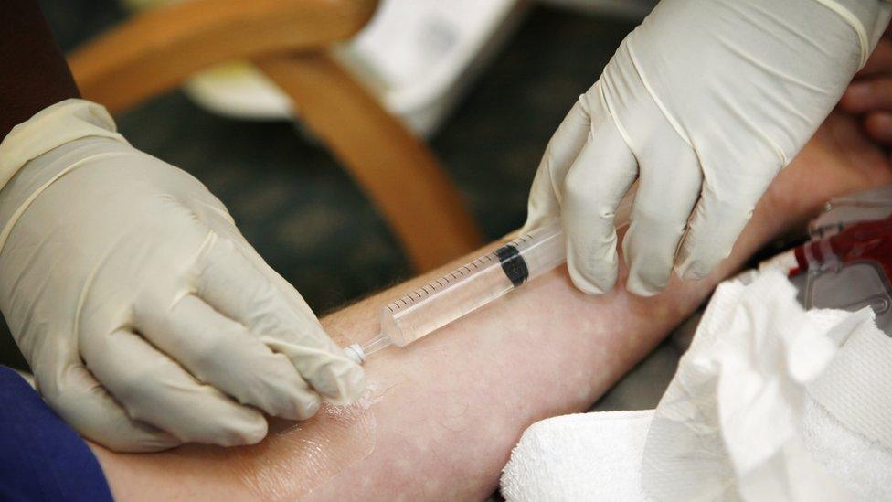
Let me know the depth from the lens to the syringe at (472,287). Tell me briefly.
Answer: About 40 cm from the camera.
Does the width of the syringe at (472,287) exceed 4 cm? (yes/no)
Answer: no
